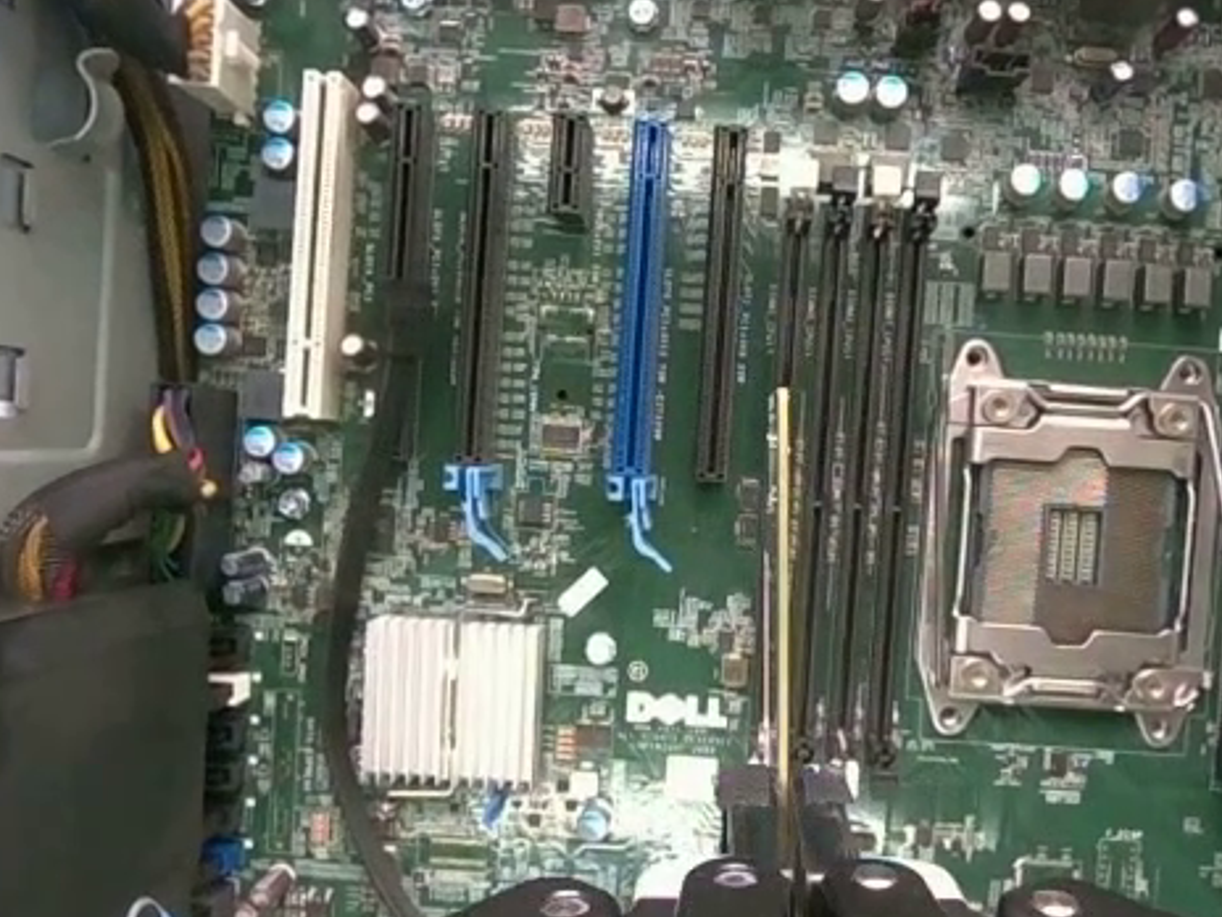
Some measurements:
In a right-to-left scan of the image, is the CPU socket met after or before the midpoint? before
Relative to the CPU socket, is steering to the right a move toward or away from it? toward
